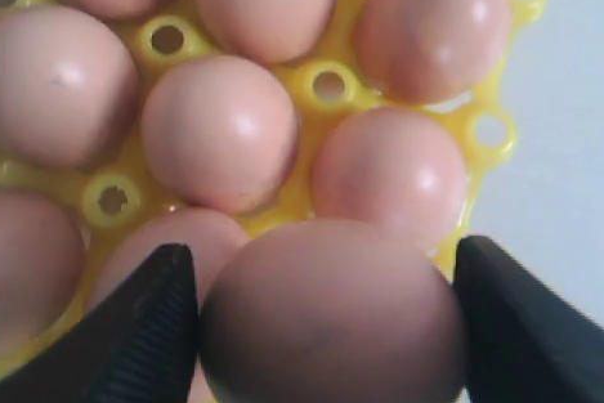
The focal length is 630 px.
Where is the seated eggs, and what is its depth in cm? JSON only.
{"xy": [220, 129], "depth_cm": 15.7}
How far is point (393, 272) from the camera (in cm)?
10.1
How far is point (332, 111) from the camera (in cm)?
18.3
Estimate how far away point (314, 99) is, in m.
0.183
